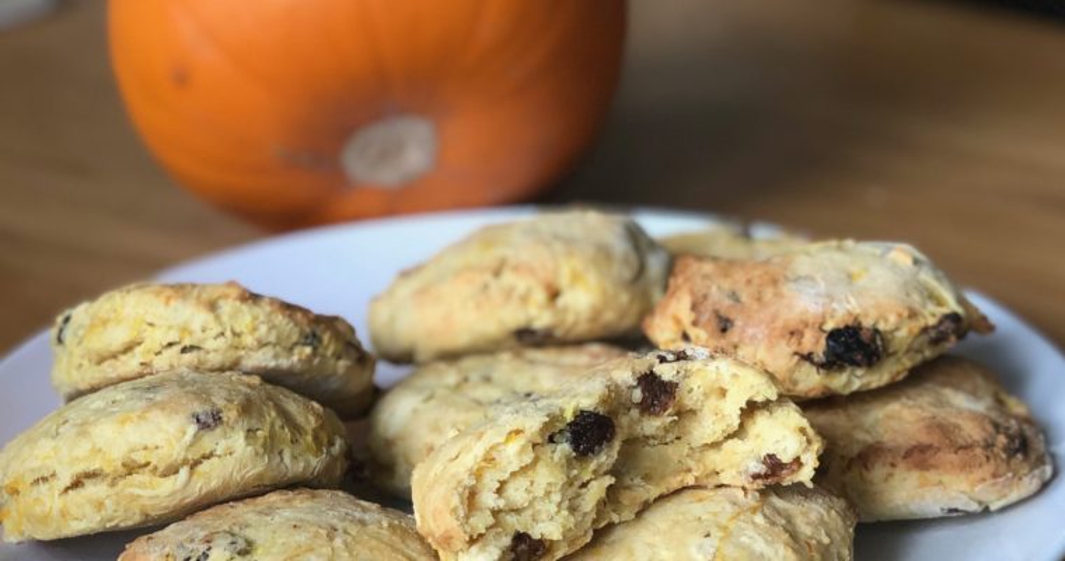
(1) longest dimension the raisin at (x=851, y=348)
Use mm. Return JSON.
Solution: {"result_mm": 15}
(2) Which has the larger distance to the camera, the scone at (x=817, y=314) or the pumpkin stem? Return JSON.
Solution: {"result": "pumpkin stem"}
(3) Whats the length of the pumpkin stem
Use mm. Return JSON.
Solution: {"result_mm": 27}
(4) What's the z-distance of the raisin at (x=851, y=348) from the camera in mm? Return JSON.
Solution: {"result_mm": 340}
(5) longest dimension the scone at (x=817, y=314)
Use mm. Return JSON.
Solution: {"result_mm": 64}
